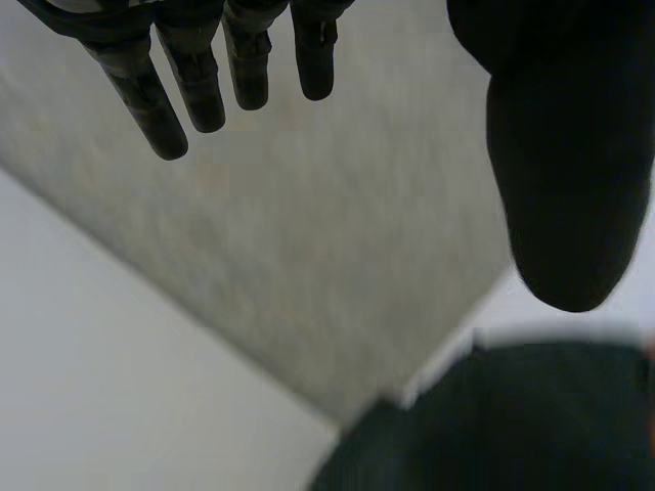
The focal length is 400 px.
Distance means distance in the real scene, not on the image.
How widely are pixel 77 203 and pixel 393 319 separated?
1.534ft

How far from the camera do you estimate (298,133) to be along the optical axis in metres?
0.55

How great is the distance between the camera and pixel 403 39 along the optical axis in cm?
54.9

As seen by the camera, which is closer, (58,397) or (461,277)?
(58,397)

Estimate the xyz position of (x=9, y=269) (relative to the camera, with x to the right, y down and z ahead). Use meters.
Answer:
(-0.375, 0.024, 0.468)

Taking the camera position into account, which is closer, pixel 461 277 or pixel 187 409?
pixel 187 409

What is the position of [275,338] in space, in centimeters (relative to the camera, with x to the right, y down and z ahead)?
(-7.6, 12.9, 58.0)

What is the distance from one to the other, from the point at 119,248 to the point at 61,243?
0.07 m

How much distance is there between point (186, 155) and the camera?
544mm

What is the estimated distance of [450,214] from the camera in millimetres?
580

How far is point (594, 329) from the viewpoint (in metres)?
0.38

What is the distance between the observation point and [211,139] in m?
0.54

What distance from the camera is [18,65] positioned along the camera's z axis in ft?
1.69

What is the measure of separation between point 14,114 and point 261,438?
0.52m

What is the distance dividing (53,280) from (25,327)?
6.7cm

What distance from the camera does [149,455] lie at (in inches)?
16.01

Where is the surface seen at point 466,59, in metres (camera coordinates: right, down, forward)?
(0.193, -0.265, 0.558)

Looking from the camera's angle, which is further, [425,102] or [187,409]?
[425,102]

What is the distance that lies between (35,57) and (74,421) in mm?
453

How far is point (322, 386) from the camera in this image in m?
0.59

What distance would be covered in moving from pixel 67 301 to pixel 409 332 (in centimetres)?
45.2
